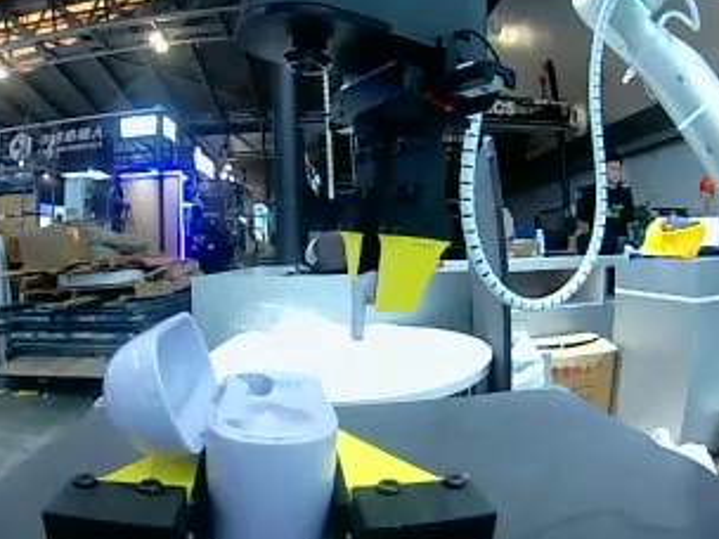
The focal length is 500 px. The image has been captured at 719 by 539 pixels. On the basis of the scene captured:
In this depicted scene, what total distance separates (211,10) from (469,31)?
5.79 m

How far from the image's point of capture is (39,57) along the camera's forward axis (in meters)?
4.82

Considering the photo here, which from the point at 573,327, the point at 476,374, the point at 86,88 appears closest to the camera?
the point at 476,374

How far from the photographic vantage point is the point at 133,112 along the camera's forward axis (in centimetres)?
505.9

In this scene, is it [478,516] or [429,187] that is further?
[429,187]

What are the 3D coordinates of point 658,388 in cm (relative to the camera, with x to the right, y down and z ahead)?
(124.8, 48.8, 174.0)

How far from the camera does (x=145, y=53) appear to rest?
17.482 feet

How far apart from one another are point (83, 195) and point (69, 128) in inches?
44.19

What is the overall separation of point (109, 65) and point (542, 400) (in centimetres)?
631.4

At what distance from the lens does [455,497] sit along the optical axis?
84 millimetres

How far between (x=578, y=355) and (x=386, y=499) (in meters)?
2.21

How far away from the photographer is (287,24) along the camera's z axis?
0.591 feet

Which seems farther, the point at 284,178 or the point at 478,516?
the point at 284,178

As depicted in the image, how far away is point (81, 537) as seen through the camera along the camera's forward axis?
6.4 cm

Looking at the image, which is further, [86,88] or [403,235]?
[86,88]

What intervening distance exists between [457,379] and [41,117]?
6264 mm

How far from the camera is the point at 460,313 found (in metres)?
1.41

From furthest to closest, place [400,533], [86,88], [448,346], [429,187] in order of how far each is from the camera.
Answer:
[86,88] > [448,346] > [429,187] > [400,533]

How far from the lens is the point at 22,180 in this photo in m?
4.63

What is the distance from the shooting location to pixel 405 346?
1127 millimetres

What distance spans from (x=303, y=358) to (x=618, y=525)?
77.0 centimetres

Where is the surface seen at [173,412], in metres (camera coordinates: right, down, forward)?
(-0.035, 0.028, 0.089)

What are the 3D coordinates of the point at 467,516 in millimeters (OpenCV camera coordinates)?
(20, 42, 77)
